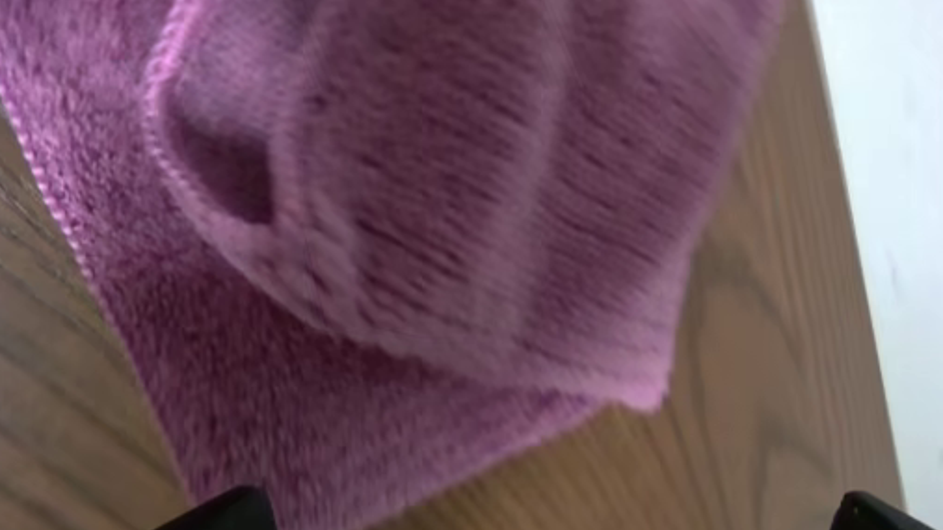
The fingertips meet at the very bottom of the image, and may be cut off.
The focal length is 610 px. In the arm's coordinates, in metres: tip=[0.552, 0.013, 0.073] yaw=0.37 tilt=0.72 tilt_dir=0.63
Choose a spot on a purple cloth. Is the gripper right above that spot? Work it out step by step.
Purple cloth: at (378, 164)
Spot straight below the gripper: (342, 371)
Offset right in the image ≈ -0.005 m (measured in the arm's xy plane; from this camera angle, the point appears right of the landing spot)
Offset up in the image ≈ 0.053 m
Image right, in the arm's axes = (cos(yaw), sin(yaw)) = (cos(0.37), sin(0.37)) = (0.932, 0.362)
Image up, in the arm's axes = (-sin(yaw), cos(yaw)) = (-0.362, 0.932)
Move = offset right × image right + offset up × image up = -0.005 × (0.932, 0.362) + 0.053 × (-0.362, 0.932) = (-0.024, 0.048) m
Goal = tip + move = (0.552, 0.013) + (-0.024, 0.048) = (0.528, 0.061) m
Length of the move = √((-0.024)² + 0.048²) = 0.054 m
Lined up (within 0.02 m)? 0.054 ≥ 0.02, so no
